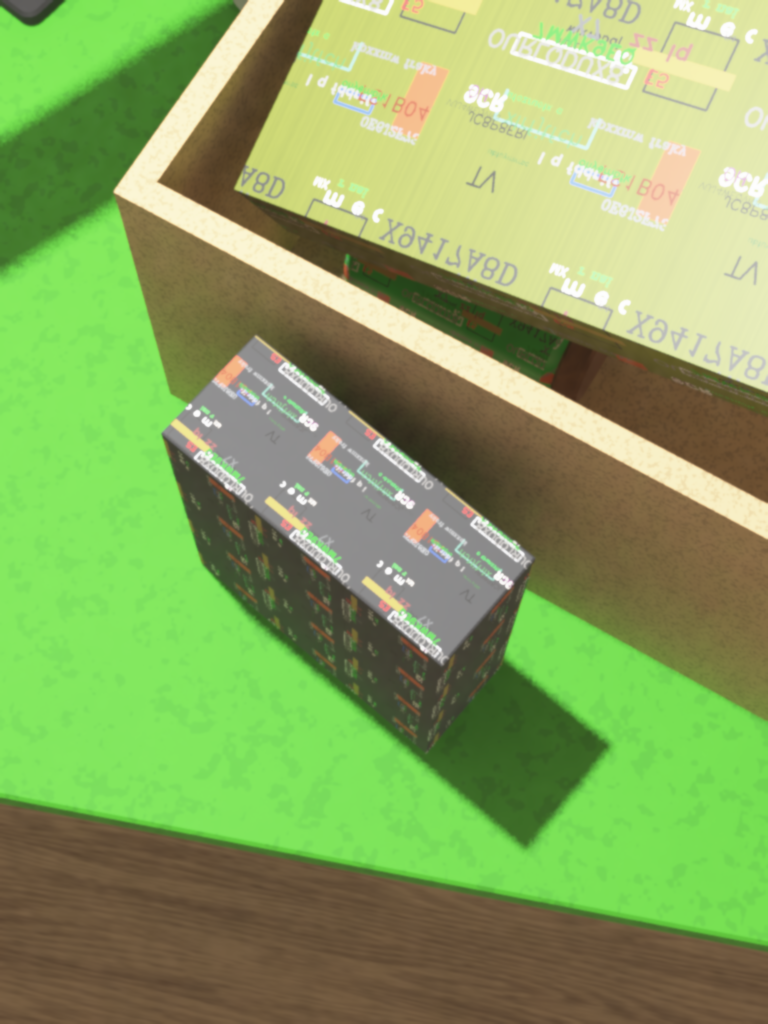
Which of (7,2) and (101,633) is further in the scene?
(7,2)

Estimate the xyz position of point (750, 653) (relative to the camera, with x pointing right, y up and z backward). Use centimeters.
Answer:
(17.1, -6.6, -79.9)

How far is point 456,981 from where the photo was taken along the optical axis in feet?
4.948

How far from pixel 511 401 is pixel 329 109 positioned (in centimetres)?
15.6

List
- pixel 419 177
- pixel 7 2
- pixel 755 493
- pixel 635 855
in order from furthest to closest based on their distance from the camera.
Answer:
1. pixel 7 2
2. pixel 755 493
3. pixel 635 855
4. pixel 419 177

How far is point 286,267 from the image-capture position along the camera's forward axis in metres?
0.710

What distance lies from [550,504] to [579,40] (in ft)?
0.660

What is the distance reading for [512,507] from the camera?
2.619 feet

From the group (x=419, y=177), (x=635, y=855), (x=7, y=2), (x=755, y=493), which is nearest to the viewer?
(x=419, y=177)

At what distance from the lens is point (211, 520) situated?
789 millimetres

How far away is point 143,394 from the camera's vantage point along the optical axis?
3.047 ft

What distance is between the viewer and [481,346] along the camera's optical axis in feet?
2.892

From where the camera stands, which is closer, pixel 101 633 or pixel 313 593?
pixel 313 593

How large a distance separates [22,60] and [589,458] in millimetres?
481

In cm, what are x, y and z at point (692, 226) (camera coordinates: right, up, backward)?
(12.0, 11.1, -66.5)

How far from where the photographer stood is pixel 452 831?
0.855 metres

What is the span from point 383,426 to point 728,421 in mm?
226

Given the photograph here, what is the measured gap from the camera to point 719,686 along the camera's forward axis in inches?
34.10

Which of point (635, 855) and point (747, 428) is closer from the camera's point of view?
point (635, 855)

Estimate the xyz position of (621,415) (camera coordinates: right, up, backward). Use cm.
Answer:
(12.8, 5.2, -92.4)

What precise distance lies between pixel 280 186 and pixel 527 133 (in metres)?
0.112

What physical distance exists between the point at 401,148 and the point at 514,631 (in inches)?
10.97

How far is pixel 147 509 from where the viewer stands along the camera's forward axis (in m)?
0.908
